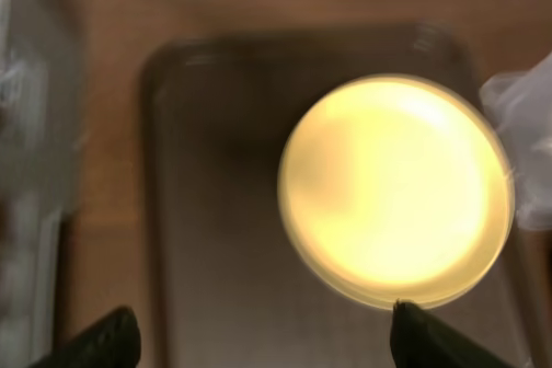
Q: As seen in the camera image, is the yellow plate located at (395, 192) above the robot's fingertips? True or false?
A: True.
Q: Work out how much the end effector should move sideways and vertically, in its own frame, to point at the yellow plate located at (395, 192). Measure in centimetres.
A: right: 11.6 / down: 5.6
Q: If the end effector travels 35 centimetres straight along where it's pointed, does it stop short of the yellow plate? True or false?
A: False.
